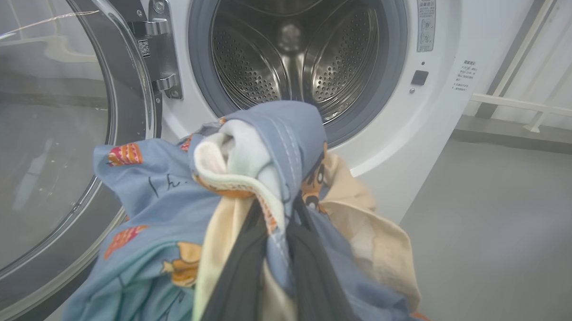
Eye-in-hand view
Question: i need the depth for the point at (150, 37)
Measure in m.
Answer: 0.307 m

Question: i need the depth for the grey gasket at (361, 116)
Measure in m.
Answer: 0.423 m

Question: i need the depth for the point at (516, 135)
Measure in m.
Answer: 1.326 m

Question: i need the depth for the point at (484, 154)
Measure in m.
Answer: 1.232 m

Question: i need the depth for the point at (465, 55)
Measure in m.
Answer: 0.351 m

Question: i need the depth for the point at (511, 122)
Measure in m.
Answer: 1.504 m

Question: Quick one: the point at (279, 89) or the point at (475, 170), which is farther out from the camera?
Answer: the point at (475, 170)

